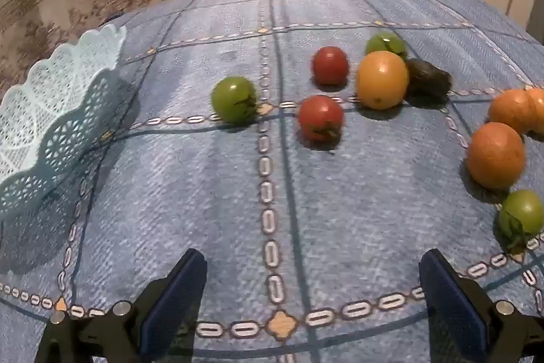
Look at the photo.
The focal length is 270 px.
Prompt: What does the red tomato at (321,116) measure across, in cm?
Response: That'd be about 2.4 centimetres.

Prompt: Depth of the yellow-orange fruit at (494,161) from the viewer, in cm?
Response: The yellow-orange fruit at (494,161) sits about 11.4 centimetres away.

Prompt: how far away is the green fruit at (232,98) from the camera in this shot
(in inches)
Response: Looks like 5.8 inches.

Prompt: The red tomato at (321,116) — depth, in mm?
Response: 139 millimetres from the camera.

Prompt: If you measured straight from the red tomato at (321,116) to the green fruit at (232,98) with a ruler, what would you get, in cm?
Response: roughly 5.4 centimetres

